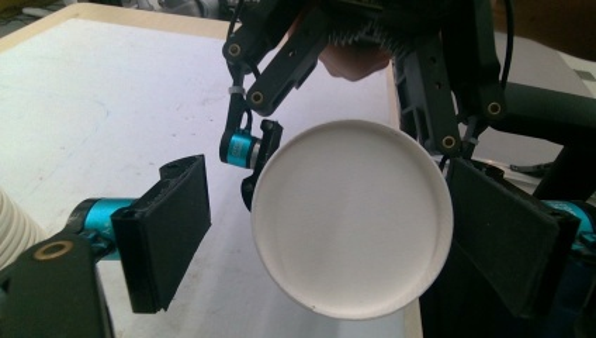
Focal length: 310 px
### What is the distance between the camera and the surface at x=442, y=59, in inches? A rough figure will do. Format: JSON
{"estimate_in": 5}

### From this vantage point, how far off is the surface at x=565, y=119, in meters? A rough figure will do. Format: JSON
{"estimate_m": 0.31}

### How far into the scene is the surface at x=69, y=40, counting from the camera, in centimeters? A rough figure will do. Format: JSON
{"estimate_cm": 43}

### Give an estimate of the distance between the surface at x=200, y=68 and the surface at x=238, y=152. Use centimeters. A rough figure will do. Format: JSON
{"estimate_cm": 32}

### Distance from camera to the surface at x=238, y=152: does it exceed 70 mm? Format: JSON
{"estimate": true}

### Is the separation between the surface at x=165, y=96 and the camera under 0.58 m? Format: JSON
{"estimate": true}

